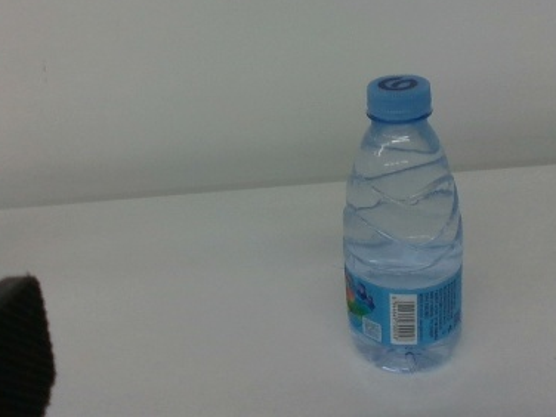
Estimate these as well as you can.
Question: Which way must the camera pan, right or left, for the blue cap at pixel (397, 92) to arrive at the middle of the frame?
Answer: right

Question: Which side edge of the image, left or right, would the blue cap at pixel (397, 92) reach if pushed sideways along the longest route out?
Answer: left

